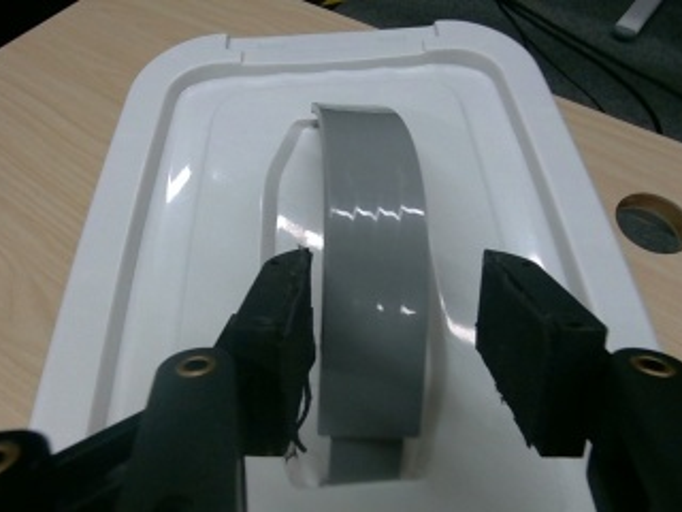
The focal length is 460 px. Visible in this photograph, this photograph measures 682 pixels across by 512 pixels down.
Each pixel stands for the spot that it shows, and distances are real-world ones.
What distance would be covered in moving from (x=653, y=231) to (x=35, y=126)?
47.2cm

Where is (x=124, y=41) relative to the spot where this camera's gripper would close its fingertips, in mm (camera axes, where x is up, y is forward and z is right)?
(203, 318, -211)

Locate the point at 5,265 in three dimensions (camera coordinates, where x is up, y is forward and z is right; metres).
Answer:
(-0.006, 0.310, -0.220)

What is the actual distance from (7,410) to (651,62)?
1.69 metres

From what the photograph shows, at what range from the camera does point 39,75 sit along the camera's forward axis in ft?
1.34

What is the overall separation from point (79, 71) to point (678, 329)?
1.626ft

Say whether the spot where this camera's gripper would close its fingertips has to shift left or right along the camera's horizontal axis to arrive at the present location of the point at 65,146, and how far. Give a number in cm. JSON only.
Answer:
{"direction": "left", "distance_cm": 22.6}

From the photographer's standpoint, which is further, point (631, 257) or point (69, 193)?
point (69, 193)

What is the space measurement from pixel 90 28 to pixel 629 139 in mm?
484

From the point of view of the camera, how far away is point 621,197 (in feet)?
1.04

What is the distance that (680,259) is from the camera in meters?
0.29

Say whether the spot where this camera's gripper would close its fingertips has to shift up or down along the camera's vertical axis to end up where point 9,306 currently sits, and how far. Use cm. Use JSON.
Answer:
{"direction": "down", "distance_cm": 2.5}

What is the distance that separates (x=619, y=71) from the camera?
133.4cm

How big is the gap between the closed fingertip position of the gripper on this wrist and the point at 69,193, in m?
0.31

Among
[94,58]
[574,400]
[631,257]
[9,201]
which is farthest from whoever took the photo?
[94,58]

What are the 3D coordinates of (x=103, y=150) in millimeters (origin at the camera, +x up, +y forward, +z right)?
(81, 359, -181)

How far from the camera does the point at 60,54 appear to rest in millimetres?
425

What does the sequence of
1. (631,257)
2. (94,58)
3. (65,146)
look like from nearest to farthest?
1. (631,257)
2. (65,146)
3. (94,58)

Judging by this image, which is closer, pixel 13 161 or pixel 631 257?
pixel 631 257

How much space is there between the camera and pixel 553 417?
0.07 metres

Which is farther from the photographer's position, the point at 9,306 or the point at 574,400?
the point at 9,306

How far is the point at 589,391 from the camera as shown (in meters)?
0.07

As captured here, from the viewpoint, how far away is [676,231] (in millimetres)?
312

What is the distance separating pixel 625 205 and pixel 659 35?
150.6 cm

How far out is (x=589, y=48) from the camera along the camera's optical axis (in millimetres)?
1394

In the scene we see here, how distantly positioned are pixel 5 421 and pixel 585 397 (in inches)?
11.69

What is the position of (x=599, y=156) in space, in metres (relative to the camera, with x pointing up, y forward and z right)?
(0.074, 0.336, 0.193)
